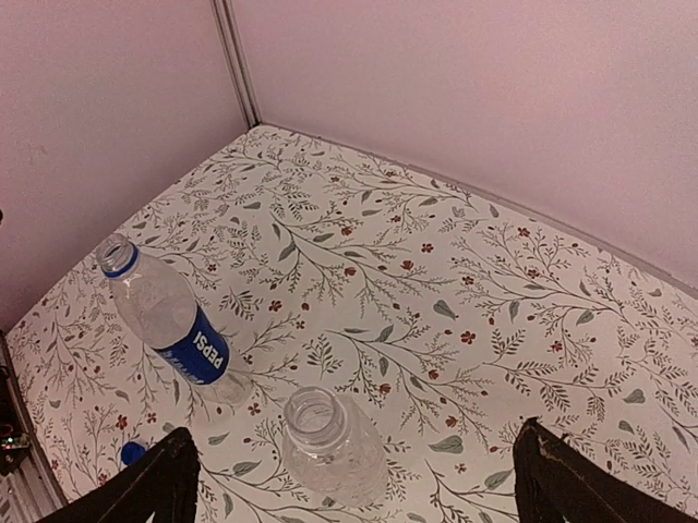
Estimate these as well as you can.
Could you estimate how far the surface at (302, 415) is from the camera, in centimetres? 16.5 cm, roughly.
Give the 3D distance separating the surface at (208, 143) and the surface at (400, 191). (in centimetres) Around 47.2 cm, point to point.
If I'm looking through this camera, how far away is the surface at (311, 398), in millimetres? That's 169 mm.
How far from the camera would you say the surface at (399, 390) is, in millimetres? I'd say 368 mm.
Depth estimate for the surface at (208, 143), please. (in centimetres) I'd estimate 77.2 cm.
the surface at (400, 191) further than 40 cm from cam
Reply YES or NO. YES.
